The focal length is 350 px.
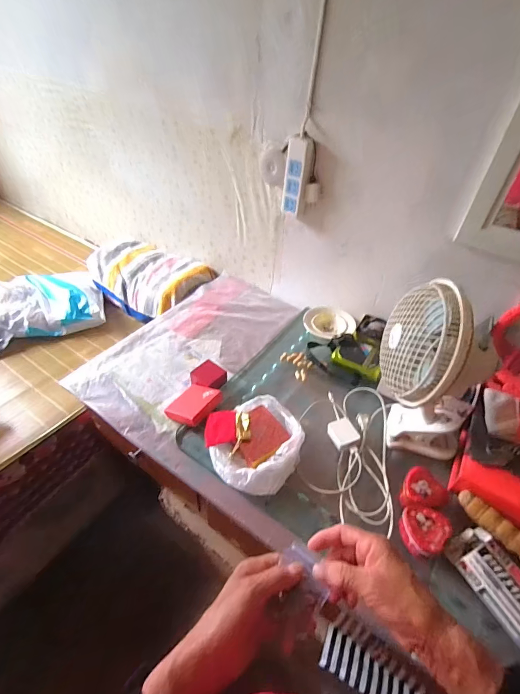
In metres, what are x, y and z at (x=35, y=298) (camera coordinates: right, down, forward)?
(-0.747, -0.159, 1.179)

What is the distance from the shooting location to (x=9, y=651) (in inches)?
42.92

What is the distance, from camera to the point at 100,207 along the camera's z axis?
1.415 m

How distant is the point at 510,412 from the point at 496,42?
63.1 cm

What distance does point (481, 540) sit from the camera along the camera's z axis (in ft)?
1.845

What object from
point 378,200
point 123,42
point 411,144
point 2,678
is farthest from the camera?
point 2,678

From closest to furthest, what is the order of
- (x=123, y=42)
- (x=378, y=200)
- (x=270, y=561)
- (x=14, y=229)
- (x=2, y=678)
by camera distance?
1. (x=270, y=561)
2. (x=378, y=200)
3. (x=123, y=42)
4. (x=2, y=678)
5. (x=14, y=229)

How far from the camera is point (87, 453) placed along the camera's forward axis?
100.8 cm

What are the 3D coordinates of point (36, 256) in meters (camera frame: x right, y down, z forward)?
(-0.957, -0.385, 1.515)

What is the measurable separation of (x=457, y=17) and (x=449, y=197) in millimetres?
276

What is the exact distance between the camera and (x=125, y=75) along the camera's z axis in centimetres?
101.5

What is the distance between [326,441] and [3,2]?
63.34 inches

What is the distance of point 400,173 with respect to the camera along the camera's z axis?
74.9 centimetres

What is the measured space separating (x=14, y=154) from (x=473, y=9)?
1.829m

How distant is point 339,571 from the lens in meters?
0.339

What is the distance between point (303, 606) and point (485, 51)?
0.814m

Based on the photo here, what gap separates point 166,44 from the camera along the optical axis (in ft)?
2.933

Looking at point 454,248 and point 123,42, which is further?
point 123,42

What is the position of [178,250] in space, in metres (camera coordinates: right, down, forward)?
(-0.287, -0.341, 1.255)

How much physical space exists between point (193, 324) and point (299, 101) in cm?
58.4

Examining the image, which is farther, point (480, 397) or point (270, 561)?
point (480, 397)

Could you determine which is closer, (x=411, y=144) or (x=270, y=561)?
(x=270, y=561)

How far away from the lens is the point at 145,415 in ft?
2.464
